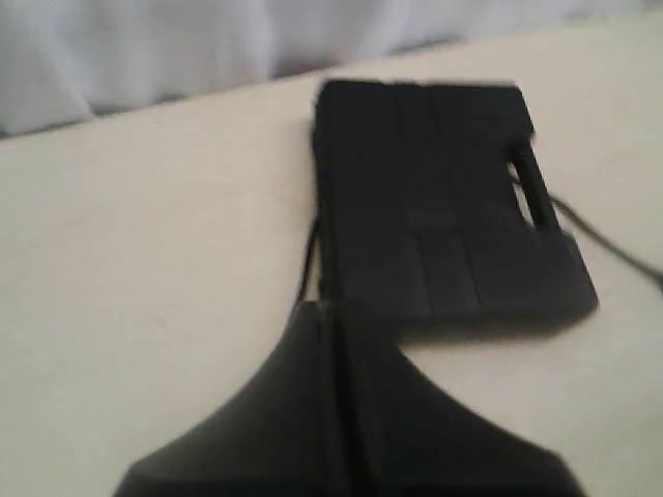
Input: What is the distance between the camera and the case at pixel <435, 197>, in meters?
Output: Around 0.431 m
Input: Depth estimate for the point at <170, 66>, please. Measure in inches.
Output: Around 20.6 in
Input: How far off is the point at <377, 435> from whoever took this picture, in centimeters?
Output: Around 6.2 cm
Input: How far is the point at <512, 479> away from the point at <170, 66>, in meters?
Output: Around 0.541 m
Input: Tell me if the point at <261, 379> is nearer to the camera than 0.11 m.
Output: Yes
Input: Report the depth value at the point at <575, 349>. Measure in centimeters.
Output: Around 43.2 cm
